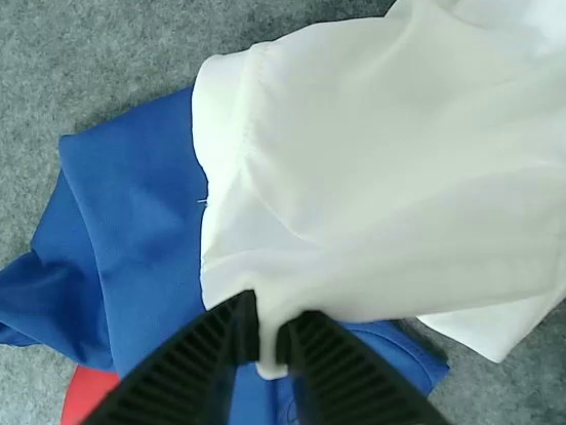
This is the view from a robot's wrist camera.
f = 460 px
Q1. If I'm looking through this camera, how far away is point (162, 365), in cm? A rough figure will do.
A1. 10 cm

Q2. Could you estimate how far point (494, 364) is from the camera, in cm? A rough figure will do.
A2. 23 cm

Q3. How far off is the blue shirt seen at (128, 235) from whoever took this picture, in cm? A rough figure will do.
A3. 25 cm

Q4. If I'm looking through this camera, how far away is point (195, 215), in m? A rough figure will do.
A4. 0.24 m

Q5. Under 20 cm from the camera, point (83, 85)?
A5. no

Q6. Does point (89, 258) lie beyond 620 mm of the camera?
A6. no

